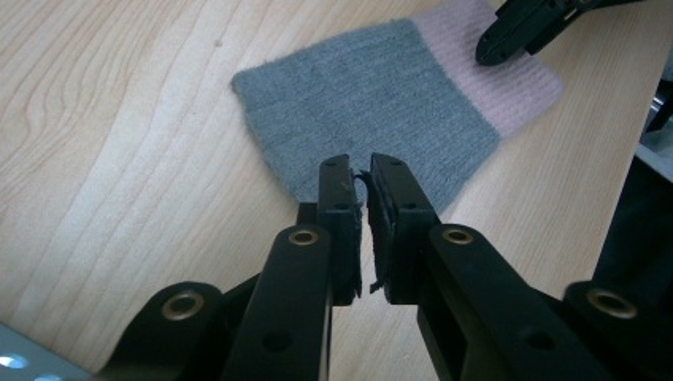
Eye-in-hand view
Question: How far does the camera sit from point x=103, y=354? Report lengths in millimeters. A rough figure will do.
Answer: 141 millimeters.

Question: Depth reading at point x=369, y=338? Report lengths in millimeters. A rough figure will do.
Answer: 158 millimeters.

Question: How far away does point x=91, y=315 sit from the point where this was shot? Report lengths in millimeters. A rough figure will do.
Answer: 143 millimeters.

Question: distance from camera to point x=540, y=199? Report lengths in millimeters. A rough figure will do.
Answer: 187 millimeters.

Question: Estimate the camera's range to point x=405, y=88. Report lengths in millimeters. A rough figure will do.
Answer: 188 millimeters.

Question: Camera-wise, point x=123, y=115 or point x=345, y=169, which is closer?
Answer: Point x=345, y=169.

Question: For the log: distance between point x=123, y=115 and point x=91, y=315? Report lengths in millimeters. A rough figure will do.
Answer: 91 millimeters.

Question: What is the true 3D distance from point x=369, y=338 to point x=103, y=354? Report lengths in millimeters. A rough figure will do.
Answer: 112 millimeters.

